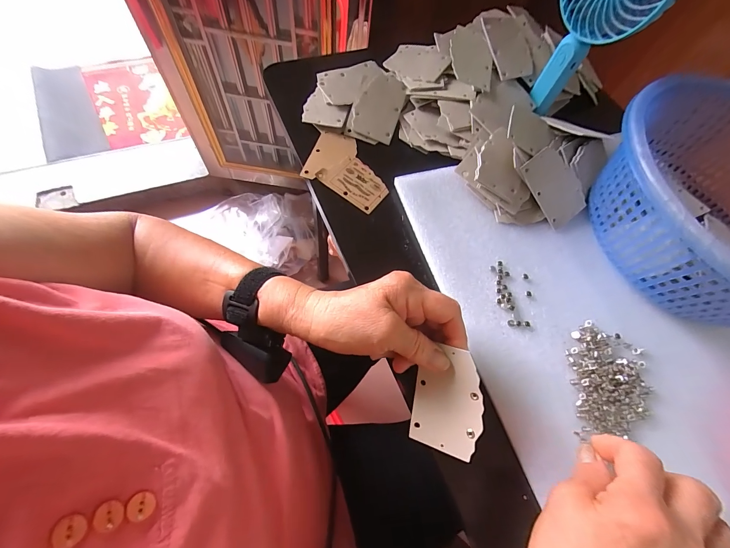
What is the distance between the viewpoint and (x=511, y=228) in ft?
1.161

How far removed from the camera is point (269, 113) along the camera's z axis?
0.863 meters

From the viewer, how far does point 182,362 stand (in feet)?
0.695

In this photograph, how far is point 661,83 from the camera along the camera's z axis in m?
0.311

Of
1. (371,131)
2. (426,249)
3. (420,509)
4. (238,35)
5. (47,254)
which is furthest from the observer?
(238,35)

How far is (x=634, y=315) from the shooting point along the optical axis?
12.65 inches

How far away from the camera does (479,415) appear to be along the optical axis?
0.791ft

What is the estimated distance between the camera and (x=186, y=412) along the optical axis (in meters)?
0.198

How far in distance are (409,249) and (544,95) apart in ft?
0.833

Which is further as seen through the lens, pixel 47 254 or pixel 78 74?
pixel 78 74

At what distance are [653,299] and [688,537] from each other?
0.221 metres

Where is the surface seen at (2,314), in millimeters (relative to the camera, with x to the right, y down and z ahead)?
(-179, 20, 155)

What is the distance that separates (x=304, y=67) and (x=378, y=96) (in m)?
0.135

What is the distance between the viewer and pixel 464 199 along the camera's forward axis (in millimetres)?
360

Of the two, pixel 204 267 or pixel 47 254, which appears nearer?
pixel 47 254

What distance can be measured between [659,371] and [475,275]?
7.62 inches

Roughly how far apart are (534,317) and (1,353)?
0.376 m

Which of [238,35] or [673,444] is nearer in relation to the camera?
[673,444]

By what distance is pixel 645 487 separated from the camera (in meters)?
0.182

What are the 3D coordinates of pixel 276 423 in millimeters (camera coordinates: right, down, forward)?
(-78, 131, 275)

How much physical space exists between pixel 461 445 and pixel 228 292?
229mm

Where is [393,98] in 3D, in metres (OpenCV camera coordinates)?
(0.037, -0.224, 0.400)

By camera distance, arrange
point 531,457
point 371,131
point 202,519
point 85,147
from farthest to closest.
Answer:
point 85,147 > point 371,131 > point 531,457 > point 202,519
